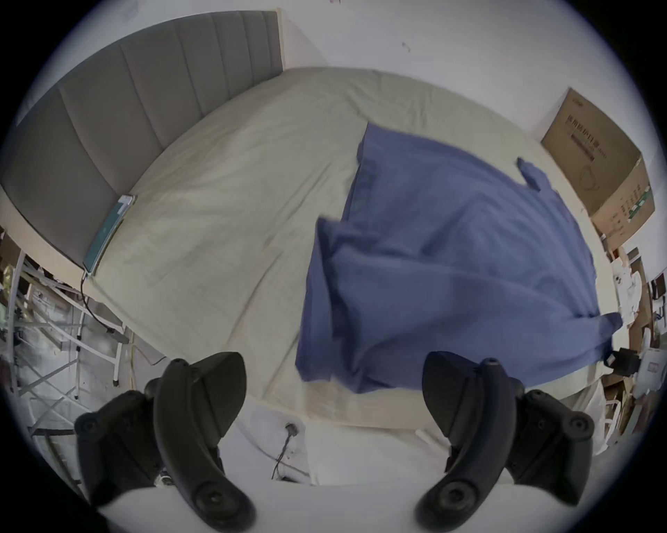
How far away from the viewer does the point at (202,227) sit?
7.7 inches.

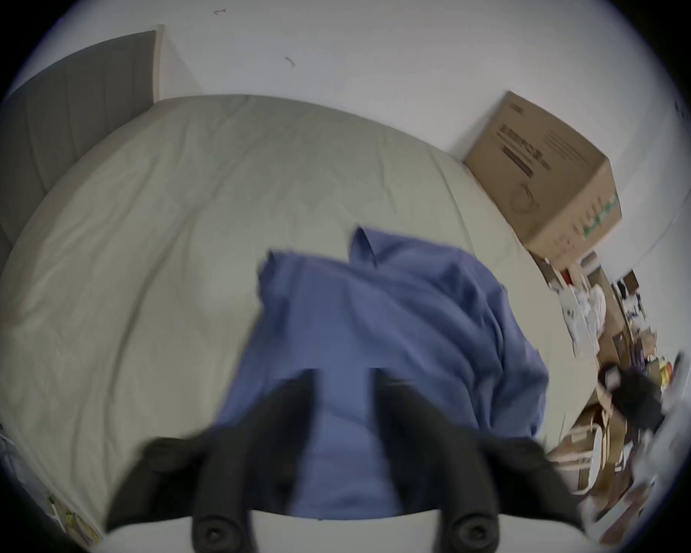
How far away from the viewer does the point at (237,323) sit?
7.5 inches.

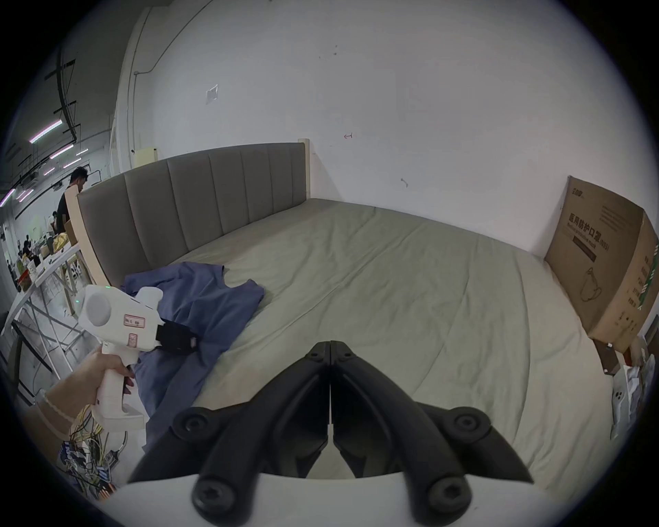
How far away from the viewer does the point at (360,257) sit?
22.6 inches.

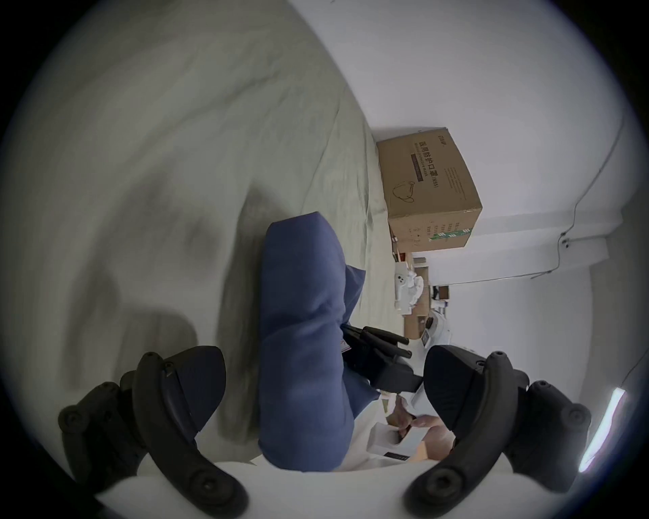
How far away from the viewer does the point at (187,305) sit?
3.6 inches.

